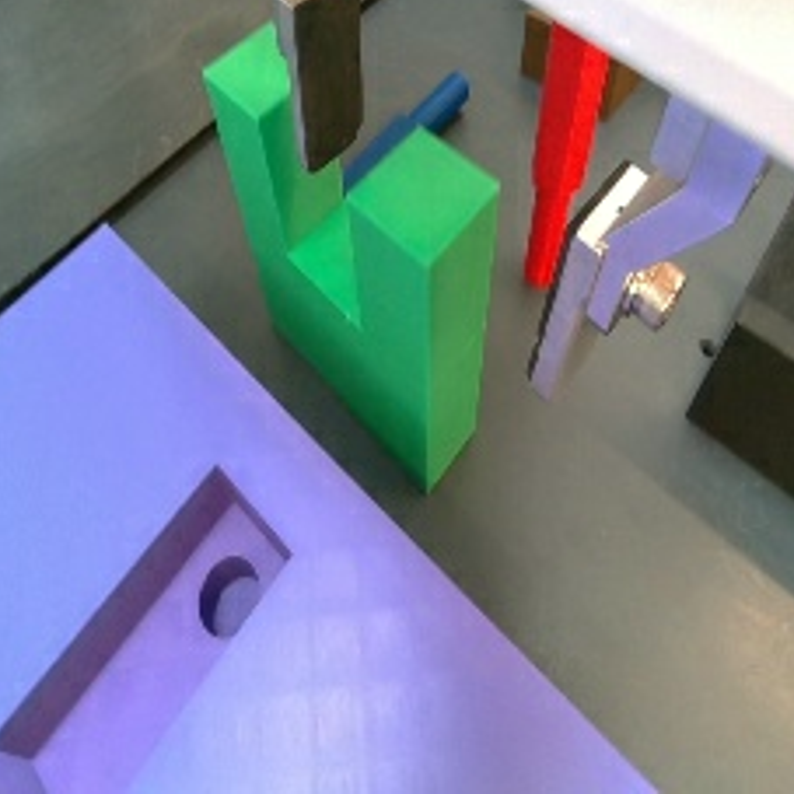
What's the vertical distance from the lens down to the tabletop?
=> 20.0 cm.
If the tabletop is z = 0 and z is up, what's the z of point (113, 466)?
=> 5.4 cm.
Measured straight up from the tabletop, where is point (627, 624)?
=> 0.0 cm.
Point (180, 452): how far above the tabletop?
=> 5.4 cm.
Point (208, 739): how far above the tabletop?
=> 5.3 cm.
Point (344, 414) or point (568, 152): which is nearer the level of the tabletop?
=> Point (344, 414).
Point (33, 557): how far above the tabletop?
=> 5.4 cm.
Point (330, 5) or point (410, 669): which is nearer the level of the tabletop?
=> Point (410, 669).
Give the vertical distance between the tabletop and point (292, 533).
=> 5.3 cm.
